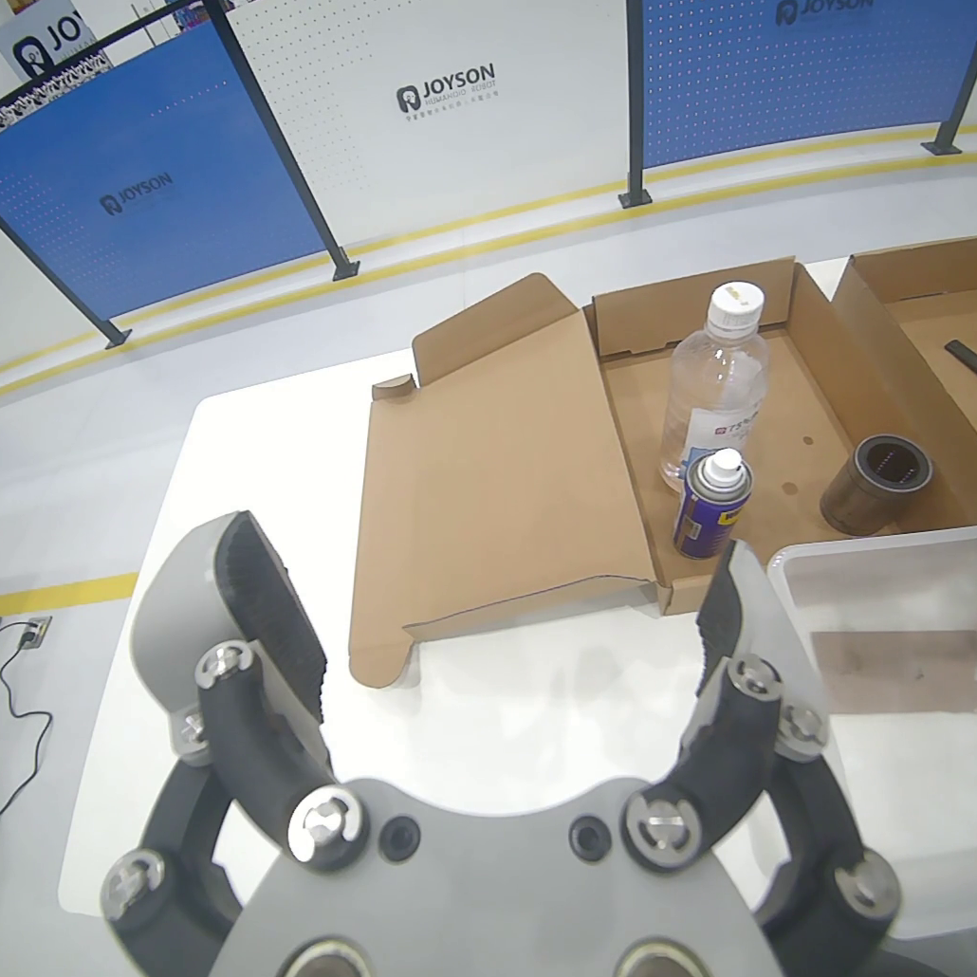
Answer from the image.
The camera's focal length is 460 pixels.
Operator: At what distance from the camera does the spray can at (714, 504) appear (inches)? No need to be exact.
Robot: 12 inches.
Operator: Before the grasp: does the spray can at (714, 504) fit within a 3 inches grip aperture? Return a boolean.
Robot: True
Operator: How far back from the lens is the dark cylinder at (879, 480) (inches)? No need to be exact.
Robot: 12 inches.
